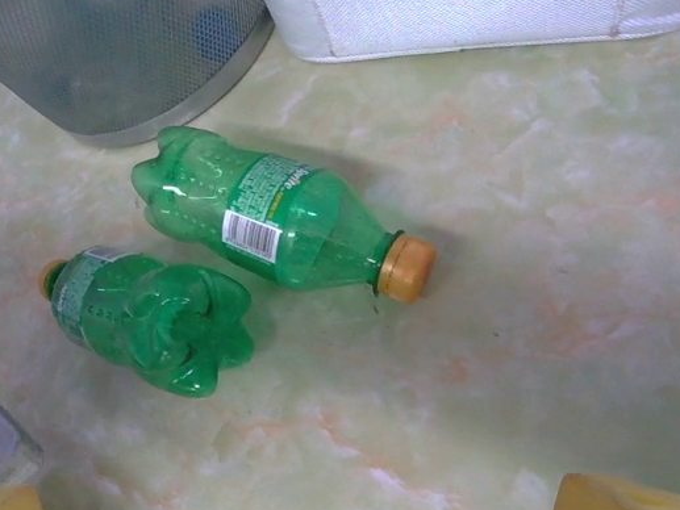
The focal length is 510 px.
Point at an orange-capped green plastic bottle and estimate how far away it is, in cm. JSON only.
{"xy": [274, 213], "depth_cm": 23.2}
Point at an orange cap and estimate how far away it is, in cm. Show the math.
Position in the image: (411, 258)
Opposite edges: (394, 297), (418, 237)
Size in pixels = sqrt((418 - 394)**2 + (297 - 237)**2) = 65 px
Actual size ~ 2.9 cm
Distance from the camera = focal length * actual size / size in pixels = 510 * 2.9 / 65 = 22.8 cm
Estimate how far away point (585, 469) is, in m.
0.200
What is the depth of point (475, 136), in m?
0.272
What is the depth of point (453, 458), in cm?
22.0
